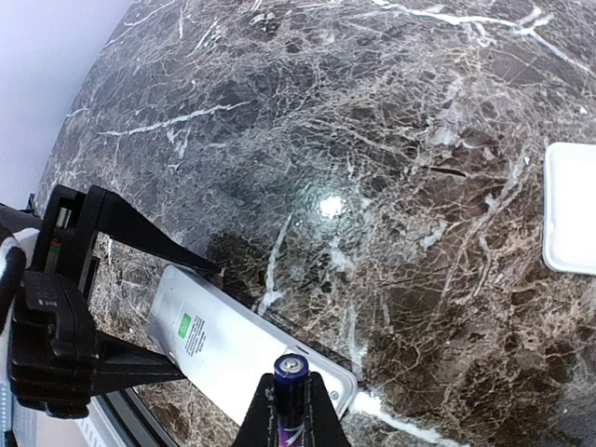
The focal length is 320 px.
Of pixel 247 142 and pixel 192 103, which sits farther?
pixel 192 103

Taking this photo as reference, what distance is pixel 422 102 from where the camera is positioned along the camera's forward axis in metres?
0.150

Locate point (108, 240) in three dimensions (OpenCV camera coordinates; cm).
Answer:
(-17.8, 1.6, 28.0)

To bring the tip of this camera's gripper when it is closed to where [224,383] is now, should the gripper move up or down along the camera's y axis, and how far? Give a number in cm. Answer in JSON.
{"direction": "down", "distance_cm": 3.3}

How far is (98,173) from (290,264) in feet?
0.963

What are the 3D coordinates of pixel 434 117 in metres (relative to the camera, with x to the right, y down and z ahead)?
(0.074, -0.054, 0.145)

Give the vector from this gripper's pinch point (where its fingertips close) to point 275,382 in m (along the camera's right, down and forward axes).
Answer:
(-0.005, -0.005, -0.006)

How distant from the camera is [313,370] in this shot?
0.453ft

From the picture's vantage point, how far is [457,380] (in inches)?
4.40

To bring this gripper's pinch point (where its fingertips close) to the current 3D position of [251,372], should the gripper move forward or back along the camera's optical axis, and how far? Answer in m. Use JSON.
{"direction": "forward", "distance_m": 0.054}

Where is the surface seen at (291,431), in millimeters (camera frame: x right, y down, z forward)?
(1, 71, 94)

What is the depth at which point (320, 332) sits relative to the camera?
0.492 feet

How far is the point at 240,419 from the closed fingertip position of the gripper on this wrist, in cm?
7.5

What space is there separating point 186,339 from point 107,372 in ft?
0.170

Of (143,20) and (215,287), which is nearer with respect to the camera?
(215,287)

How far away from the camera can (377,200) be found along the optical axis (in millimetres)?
152

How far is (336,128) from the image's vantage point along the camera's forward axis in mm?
173

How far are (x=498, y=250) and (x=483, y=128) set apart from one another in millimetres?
60

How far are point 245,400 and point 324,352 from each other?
49 mm

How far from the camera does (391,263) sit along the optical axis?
0.462 ft

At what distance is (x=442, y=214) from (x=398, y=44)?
110 millimetres

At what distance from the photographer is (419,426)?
0.114 metres

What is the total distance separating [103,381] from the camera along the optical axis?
5.54 inches

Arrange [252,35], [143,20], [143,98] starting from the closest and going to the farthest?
[252,35] → [143,98] → [143,20]

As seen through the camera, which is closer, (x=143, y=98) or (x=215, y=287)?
(x=215, y=287)

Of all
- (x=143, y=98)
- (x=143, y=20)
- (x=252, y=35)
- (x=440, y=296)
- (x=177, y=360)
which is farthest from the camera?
(x=143, y=20)

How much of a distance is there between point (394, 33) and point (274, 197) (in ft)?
0.424
